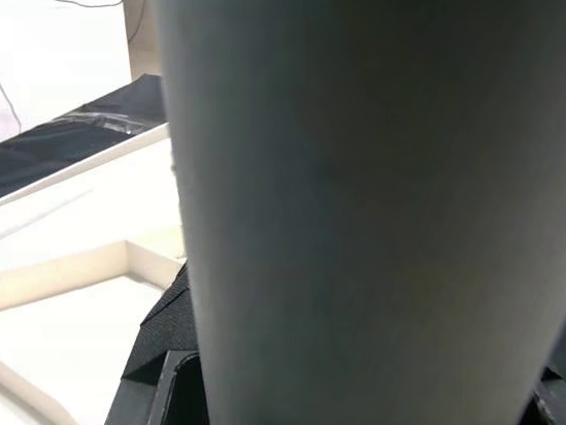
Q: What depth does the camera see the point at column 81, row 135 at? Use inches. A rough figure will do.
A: 21 in.
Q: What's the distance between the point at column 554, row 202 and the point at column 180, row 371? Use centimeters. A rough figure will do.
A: 6 cm.
